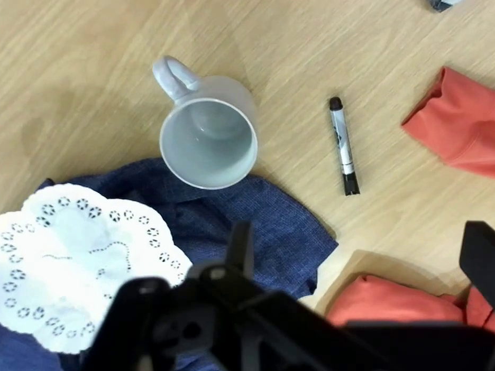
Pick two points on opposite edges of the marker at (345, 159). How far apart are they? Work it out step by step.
Physical size ≈ 12.8 cm
Opposite edges: (334, 96), (352, 194)
Apparent size = √((352 − 334)² + (194 − 96)²) = 100 px
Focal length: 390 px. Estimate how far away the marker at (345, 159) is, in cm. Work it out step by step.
Depth = focal length × physical size ÷ apparent size = 390 × 12.8 ÷ 100 = 49.9 cm
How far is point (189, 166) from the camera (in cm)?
38.8
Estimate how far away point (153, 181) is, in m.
0.475
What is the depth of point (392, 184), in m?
0.524
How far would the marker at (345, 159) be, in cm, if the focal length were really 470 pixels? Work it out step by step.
Depth = focal length × physical size ÷ apparent size = 470 × 12.8 ÷ 100 = 60.2 cm
